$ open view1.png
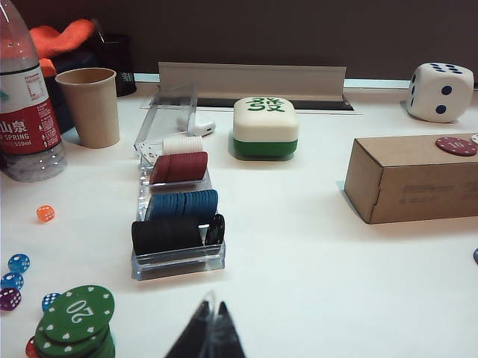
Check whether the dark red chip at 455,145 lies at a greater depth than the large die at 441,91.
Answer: Nope
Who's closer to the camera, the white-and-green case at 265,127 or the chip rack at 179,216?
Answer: The chip rack
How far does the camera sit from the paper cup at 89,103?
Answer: 43.5 cm
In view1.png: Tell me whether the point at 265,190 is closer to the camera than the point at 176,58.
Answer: Yep
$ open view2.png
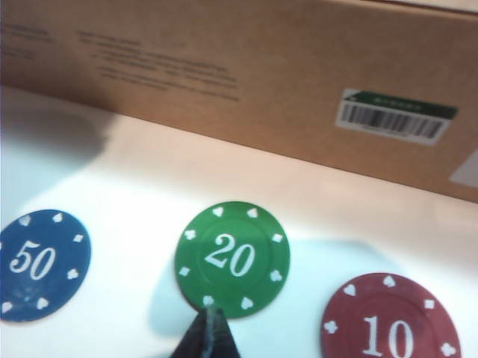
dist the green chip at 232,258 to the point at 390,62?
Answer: 7.3 cm
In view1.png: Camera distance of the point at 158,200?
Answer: 31.0 cm
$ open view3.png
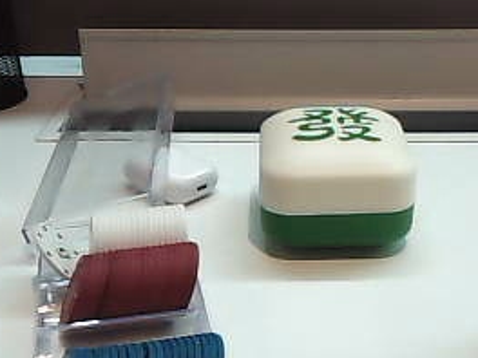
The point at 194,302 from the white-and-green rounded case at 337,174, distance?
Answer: 10.5 cm
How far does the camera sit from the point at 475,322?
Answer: 39.2 cm
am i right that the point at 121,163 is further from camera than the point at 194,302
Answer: Yep
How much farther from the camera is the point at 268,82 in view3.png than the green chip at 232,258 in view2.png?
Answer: 59.3 cm
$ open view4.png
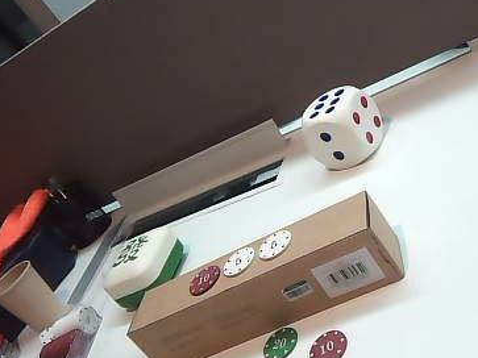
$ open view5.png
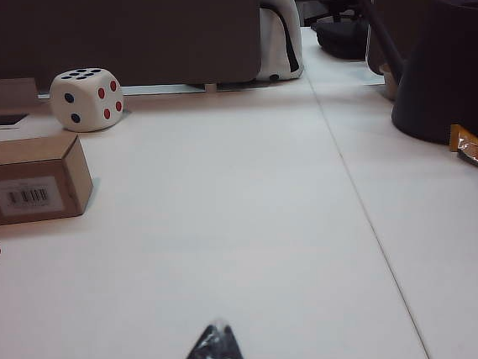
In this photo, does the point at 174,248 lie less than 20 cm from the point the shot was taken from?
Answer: Nope
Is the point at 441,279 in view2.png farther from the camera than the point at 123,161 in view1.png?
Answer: Nope
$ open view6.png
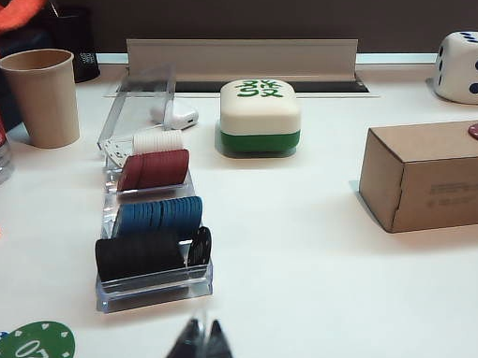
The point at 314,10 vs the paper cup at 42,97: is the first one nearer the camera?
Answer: Nope
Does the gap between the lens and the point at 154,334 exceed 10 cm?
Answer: Yep
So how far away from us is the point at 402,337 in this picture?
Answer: 26.7 cm
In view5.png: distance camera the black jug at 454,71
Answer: 46.1 cm
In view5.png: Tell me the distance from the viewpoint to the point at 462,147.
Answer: 45.8 cm
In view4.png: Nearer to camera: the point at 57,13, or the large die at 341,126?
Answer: The large die at 341,126
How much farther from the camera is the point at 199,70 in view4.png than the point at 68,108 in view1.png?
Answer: 50.0 cm
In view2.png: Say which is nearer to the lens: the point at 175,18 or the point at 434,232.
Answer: The point at 175,18
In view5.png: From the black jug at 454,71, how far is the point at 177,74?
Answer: 47.6 cm
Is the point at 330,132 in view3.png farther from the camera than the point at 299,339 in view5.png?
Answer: Yep
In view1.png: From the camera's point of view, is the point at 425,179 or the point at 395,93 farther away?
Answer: The point at 395,93
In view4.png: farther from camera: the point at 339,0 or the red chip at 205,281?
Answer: The point at 339,0
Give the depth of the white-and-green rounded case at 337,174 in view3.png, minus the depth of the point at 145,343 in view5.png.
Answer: 16.7 cm
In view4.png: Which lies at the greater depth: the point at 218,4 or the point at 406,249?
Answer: The point at 218,4
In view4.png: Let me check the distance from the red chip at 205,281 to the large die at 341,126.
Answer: 26.0 cm
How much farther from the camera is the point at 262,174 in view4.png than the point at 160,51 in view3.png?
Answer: 21.9 cm
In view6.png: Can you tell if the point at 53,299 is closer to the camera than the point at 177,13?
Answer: Yep
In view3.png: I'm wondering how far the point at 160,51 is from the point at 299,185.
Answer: 30.7 cm
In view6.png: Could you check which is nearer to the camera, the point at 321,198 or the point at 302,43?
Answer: The point at 321,198
